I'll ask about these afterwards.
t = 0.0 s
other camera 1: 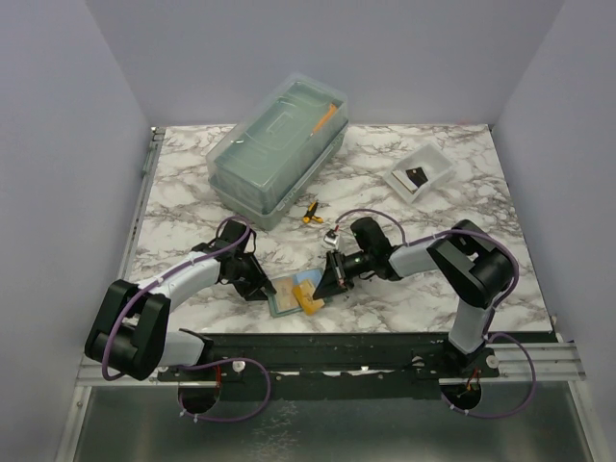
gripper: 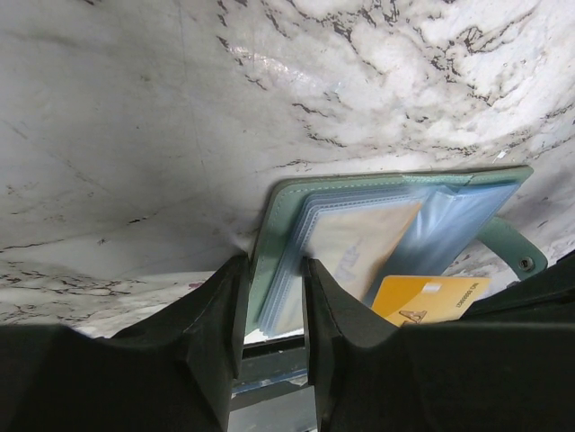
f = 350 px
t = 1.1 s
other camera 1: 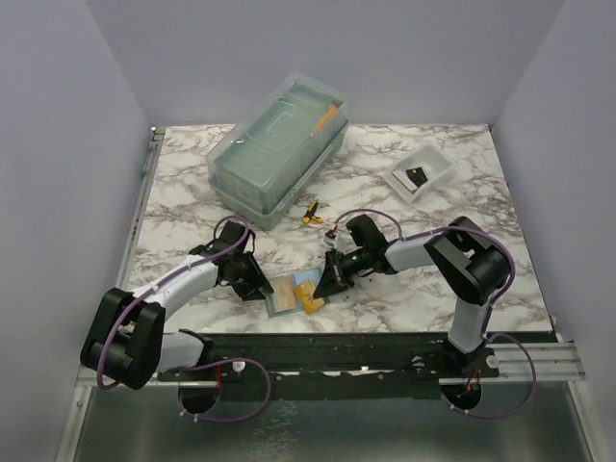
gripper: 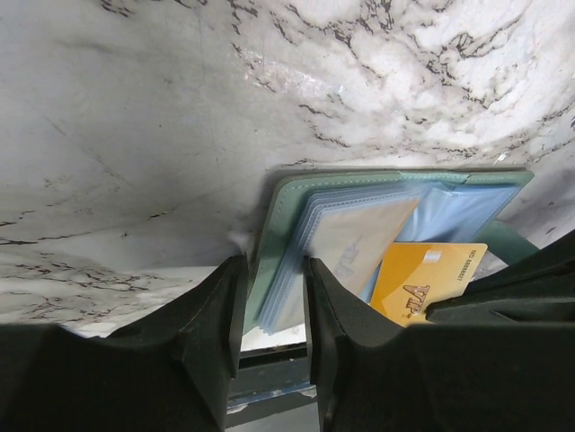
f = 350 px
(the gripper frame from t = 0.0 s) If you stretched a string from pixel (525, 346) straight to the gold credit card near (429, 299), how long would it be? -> 18cm
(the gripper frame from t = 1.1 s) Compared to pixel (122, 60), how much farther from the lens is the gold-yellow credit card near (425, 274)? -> 12cm
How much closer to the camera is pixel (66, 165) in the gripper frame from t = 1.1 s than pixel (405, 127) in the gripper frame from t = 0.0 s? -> 3cm
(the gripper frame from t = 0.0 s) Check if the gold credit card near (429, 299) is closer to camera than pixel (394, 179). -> nope
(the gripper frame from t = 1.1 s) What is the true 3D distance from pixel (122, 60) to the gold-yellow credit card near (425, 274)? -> 18cm
